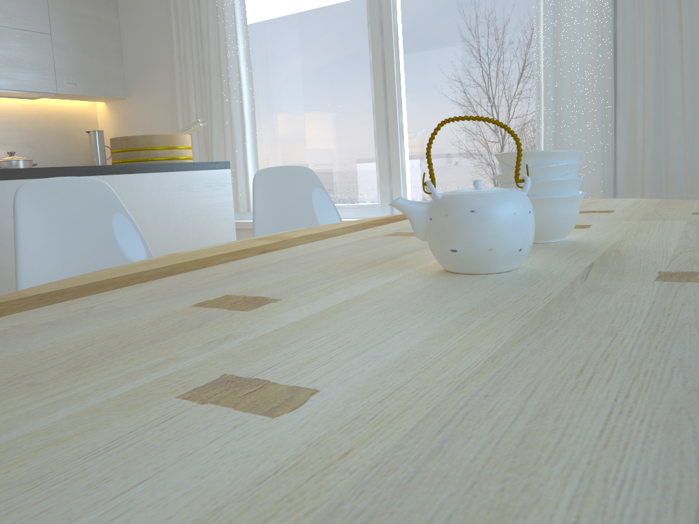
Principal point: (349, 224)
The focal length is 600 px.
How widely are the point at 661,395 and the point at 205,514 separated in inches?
10.8

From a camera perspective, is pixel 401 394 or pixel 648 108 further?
pixel 648 108

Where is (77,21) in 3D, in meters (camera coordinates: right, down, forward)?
(-2.03, -1.51, 4.51)

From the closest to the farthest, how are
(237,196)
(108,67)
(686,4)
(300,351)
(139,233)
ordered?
(300,351) < (139,233) < (686,4) < (237,196) < (108,67)

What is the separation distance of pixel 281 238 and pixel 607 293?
858 millimetres

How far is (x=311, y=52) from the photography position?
13.2ft

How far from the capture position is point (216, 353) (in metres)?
0.52

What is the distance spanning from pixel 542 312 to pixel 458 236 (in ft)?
0.68

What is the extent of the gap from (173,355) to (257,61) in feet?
13.1

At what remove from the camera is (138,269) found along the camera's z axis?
1.04 meters

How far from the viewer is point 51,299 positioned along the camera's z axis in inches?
32.1

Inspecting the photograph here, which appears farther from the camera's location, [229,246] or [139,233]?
[139,233]

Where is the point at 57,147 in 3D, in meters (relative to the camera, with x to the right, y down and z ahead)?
(-2.31, -0.61, 4.79)

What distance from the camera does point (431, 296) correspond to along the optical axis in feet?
2.24

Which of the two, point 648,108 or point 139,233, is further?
point 648,108

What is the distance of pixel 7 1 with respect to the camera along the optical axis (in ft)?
13.4

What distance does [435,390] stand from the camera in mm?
401

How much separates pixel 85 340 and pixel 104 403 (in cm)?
19

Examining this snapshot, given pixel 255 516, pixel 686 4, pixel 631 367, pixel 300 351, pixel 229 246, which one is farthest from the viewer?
pixel 686 4

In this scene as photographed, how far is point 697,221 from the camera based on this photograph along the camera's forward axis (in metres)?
1.21

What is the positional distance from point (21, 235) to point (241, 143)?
2927 mm

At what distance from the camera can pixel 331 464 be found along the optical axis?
309 millimetres

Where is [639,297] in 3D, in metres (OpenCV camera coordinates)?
(0.30, 0.08, 0.62)
